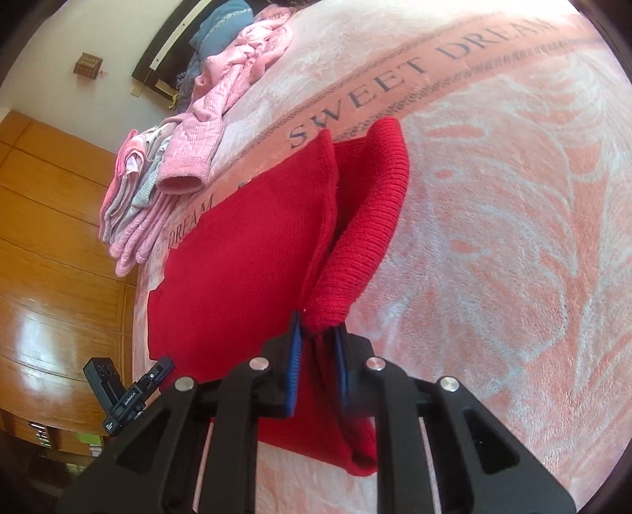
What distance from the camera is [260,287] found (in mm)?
198

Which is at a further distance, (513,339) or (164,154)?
(164,154)

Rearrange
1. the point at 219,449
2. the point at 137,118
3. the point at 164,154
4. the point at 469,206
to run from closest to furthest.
the point at 219,449 < the point at 469,206 < the point at 164,154 < the point at 137,118

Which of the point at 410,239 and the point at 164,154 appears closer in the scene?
the point at 410,239

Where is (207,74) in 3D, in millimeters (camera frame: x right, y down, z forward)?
(-334, -561, 517)

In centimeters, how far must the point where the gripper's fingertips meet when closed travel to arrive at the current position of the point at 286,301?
5.2

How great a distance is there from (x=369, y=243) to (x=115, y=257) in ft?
2.41

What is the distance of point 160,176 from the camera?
0.37 metres

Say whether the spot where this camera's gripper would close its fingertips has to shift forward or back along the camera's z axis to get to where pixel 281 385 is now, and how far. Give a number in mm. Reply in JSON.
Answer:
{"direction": "back", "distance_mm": 58}

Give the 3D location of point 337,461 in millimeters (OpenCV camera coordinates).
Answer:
(13, 132, 117)

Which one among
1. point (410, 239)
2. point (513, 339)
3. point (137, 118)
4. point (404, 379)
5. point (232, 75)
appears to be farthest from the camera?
point (137, 118)

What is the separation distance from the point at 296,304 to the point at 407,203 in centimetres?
10.6

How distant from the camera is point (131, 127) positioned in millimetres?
1368

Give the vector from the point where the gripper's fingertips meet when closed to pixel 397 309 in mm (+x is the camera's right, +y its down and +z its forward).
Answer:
(50, -4, 17)

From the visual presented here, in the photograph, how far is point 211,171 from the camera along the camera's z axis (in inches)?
16.31

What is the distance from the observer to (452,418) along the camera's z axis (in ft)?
0.17

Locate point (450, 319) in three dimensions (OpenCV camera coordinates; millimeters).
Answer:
(77, 35, 122)

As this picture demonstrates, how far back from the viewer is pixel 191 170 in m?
0.38

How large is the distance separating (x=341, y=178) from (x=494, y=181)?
0.365 ft

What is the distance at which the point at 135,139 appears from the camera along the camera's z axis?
0.41 meters

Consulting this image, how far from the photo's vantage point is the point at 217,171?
395mm

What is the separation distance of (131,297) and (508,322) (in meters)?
2.02

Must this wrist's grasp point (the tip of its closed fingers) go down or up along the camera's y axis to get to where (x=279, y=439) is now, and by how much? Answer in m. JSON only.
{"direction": "down", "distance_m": 0.103}

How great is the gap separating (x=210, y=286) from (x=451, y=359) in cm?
24.4

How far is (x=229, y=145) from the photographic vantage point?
0.40 metres

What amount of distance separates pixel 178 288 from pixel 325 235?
0.28 m

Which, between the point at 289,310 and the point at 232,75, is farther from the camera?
the point at 232,75
